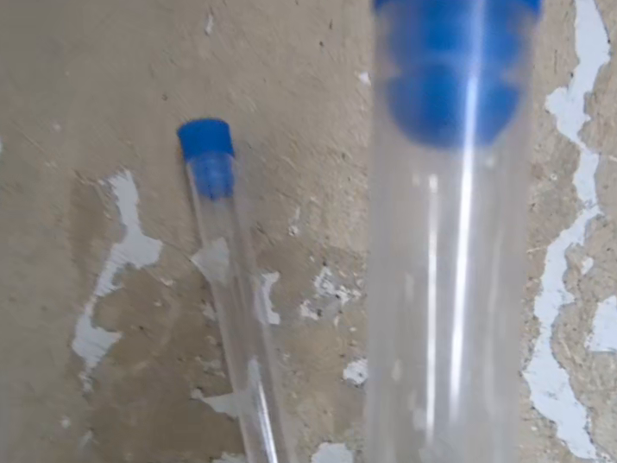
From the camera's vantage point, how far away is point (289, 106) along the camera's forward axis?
20.6 centimetres

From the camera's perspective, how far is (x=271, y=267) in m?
0.196

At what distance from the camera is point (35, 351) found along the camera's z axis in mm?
217

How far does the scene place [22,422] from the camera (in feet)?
0.696

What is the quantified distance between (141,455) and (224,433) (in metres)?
0.030

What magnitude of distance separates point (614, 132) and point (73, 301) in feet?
0.607

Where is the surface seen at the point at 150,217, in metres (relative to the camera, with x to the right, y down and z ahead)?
(-0.051, -0.003, 0.214)

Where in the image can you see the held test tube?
[442, 399]

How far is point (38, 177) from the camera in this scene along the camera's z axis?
23.3 centimetres

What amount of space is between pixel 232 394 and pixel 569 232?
0.116 m

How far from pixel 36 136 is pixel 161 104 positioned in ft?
0.160

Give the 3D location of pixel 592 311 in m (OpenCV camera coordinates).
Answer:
(0.084, 0.021, 0.158)

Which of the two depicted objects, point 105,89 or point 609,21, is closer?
point 609,21

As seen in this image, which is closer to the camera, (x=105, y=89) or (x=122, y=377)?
(x=122, y=377)

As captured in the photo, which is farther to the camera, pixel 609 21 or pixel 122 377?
pixel 122 377

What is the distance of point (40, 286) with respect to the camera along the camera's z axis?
222mm

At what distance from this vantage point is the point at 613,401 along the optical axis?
150 mm

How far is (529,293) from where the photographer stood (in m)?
0.166
